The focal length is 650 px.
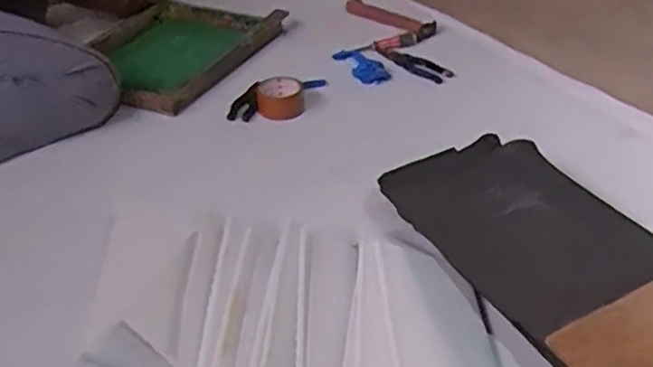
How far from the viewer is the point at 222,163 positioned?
1.219 m

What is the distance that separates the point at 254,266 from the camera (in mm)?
782

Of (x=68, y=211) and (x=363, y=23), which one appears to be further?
(x=363, y=23)

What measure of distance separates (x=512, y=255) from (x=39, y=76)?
33.43 inches

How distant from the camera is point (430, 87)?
4.403 ft

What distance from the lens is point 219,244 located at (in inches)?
31.55

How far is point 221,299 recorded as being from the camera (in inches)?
28.76

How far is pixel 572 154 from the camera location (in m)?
1.123

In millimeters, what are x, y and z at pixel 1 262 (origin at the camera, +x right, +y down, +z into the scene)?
(-560, 136, 1120)

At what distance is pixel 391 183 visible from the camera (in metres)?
0.958

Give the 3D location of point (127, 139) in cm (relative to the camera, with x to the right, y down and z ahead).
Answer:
(-37.8, -8.3, 123.3)

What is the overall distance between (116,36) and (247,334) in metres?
1.087

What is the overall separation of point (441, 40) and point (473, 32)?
0.078 metres

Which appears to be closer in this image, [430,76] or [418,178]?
[418,178]

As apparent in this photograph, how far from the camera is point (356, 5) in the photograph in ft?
5.455

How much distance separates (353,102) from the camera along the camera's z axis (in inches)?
50.85

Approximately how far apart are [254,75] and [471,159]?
1.947ft

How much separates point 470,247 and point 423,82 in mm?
552

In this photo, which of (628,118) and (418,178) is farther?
(628,118)

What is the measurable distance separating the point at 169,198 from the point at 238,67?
0.386 meters

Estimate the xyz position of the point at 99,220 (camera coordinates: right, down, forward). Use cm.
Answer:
(-40.4, 6.5, 116.0)

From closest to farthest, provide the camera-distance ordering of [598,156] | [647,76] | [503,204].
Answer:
[503,204]
[598,156]
[647,76]

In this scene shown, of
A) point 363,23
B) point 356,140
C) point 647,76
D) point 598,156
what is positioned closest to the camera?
point 598,156
